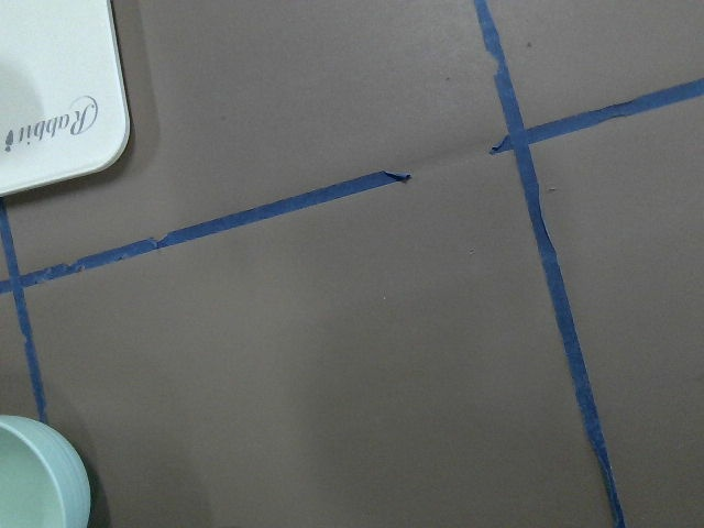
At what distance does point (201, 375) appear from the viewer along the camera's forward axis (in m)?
0.38

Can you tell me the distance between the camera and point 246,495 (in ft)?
1.21

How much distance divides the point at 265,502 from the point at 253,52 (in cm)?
32.6

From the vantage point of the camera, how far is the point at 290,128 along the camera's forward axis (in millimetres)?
363

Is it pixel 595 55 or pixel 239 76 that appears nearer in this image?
pixel 595 55

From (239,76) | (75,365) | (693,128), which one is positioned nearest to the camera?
(693,128)

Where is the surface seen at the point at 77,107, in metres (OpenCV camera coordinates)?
(-0.213, -0.120, 0.392)

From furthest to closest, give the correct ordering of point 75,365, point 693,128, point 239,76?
1. point 75,365
2. point 239,76
3. point 693,128

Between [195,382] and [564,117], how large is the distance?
0.32 metres

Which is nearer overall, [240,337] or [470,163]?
[470,163]

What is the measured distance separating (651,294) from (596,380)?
0.06 metres

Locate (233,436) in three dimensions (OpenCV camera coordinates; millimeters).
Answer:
(-87, 127, 371)

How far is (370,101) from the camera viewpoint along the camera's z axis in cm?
35.2

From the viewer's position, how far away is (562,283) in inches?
12.88

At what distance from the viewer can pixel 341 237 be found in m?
0.36

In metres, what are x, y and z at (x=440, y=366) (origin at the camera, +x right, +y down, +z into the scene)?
(0.060, 0.071, 0.342)

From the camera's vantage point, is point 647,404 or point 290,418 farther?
point 290,418

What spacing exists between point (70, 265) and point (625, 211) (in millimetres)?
403

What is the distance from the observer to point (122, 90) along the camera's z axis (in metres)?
0.38

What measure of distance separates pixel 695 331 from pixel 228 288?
1.016ft

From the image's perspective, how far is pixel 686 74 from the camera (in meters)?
0.31

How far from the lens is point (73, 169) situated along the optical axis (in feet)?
1.28

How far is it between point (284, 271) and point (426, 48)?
0.596ft
